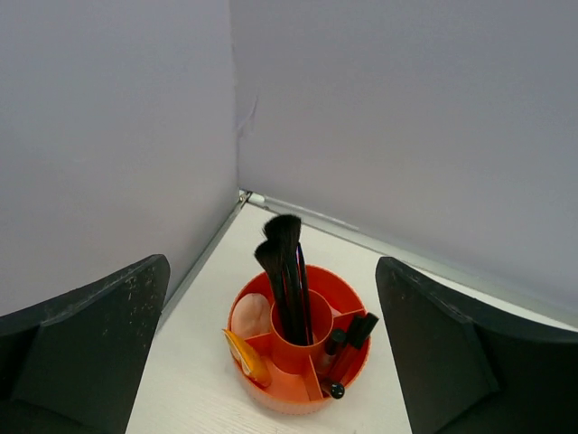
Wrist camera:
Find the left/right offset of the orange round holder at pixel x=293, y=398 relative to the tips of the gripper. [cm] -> Right by 1.4 centimetres.
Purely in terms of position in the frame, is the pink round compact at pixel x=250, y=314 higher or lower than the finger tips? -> Lower.
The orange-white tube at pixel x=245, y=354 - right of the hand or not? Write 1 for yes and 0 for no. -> 0
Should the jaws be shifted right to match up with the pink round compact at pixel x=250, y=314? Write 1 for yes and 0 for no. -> 0
